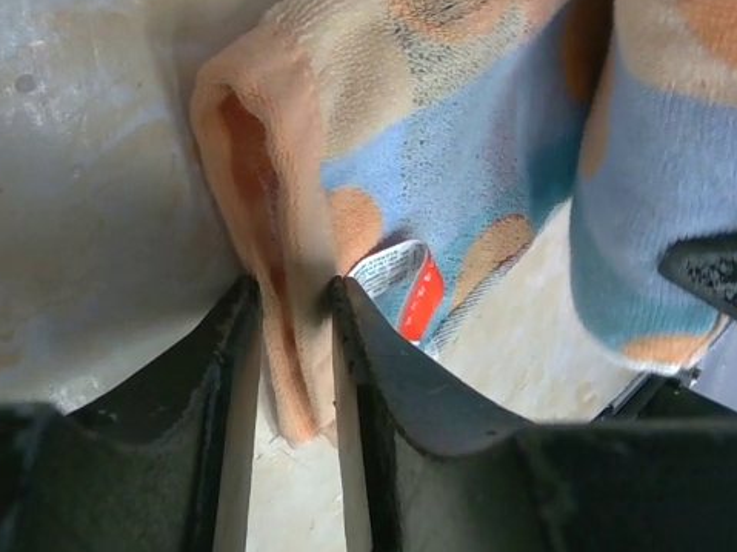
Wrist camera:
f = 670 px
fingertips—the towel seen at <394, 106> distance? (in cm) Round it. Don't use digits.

five centimetres

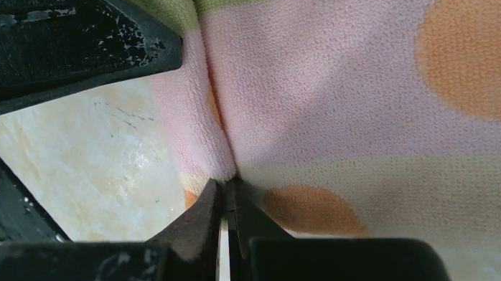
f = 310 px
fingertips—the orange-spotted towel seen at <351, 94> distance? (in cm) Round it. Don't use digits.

seven centimetres

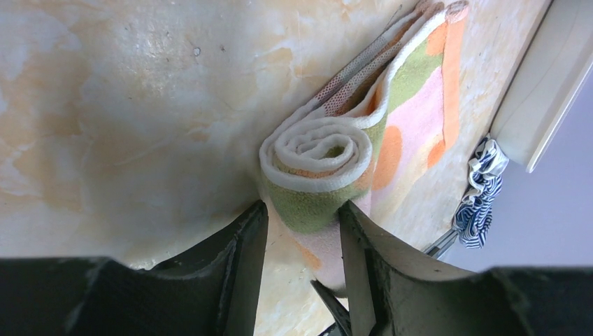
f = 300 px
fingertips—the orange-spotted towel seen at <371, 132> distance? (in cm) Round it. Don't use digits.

five centimetres

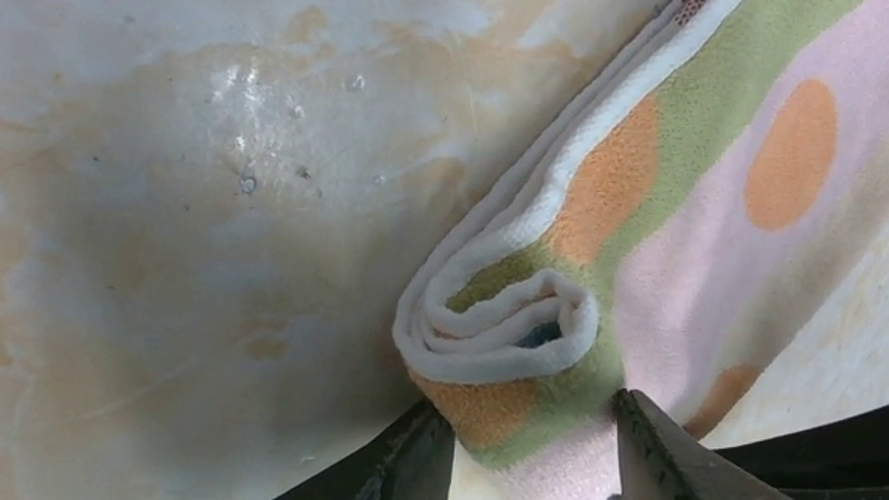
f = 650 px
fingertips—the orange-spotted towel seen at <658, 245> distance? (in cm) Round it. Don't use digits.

five centimetres

